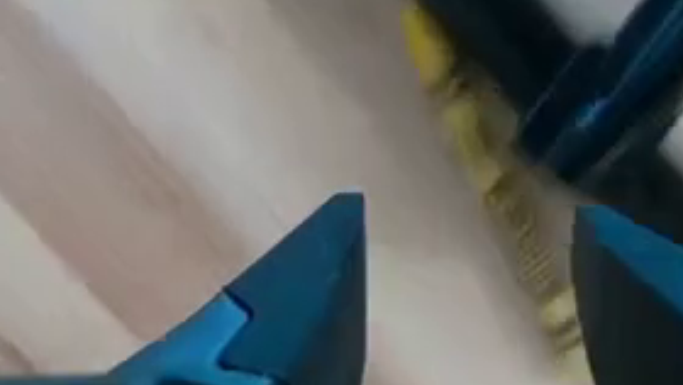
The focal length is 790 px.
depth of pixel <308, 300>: 7.6 cm
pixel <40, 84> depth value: 18.0 cm
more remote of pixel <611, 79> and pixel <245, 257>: pixel <245, 257>
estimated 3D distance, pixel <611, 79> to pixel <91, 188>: 11.5 cm
